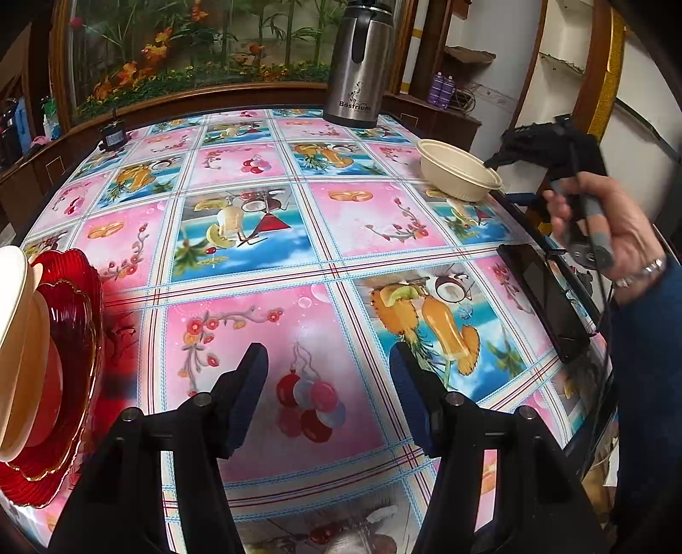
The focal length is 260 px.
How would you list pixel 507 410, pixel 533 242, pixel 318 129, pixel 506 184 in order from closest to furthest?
pixel 507 410, pixel 533 242, pixel 318 129, pixel 506 184

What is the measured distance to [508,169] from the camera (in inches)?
41.46

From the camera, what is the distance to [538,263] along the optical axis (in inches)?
10.26

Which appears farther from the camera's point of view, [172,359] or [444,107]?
[444,107]

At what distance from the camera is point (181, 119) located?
477mm

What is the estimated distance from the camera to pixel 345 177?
0.328 meters

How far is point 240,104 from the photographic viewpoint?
1.005 metres

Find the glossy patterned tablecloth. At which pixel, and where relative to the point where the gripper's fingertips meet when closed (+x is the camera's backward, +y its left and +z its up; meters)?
(273,239), offset (-0.102, 0.049, 0.071)

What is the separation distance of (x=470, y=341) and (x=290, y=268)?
0.158 metres

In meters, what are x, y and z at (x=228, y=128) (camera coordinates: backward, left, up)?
(-0.435, 0.198, 0.301)

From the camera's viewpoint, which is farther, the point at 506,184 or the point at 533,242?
the point at 506,184

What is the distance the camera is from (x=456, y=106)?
1231 millimetres

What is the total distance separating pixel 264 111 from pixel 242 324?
22.16 inches

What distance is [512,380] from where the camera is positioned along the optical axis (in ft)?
0.531

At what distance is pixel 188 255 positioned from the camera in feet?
0.677

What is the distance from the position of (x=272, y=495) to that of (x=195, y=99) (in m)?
1.373

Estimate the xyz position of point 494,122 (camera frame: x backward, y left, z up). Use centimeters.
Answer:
(-117.4, -103.6, 97.5)

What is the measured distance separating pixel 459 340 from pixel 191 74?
1.450m
